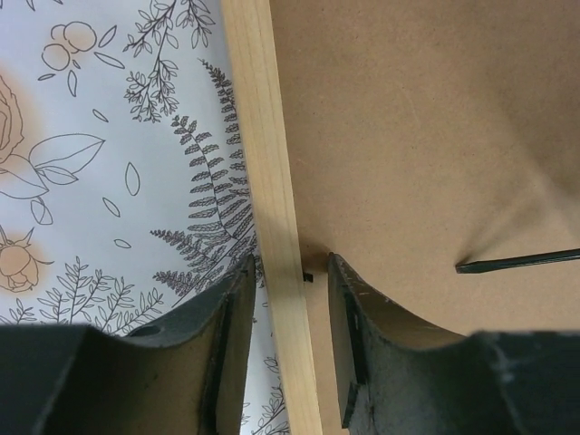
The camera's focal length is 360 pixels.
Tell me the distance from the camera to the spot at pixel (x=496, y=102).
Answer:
14.9 centimeters.
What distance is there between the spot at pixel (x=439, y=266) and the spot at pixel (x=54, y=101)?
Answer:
17.0 centimeters.
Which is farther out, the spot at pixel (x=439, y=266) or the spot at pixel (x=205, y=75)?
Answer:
The spot at pixel (x=439, y=266).
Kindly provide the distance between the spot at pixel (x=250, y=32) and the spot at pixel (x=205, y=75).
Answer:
2.3 centimeters.
